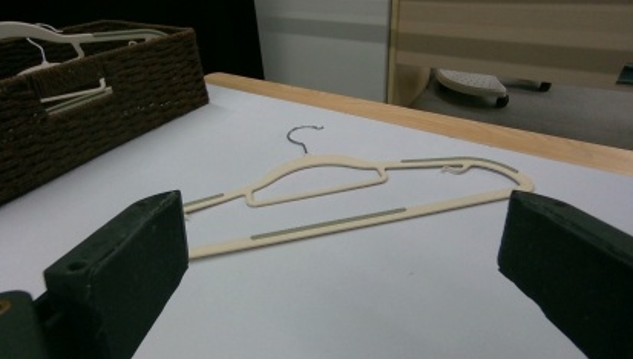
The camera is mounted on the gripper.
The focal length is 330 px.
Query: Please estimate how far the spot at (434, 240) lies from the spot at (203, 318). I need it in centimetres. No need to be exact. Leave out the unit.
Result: 20
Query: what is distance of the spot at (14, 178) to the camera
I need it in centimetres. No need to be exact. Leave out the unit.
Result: 37
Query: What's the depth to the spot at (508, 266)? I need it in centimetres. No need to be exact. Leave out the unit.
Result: 9
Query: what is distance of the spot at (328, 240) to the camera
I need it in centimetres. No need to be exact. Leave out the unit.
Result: 30
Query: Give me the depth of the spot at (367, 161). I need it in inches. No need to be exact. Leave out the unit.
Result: 15
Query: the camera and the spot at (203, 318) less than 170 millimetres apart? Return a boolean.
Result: false
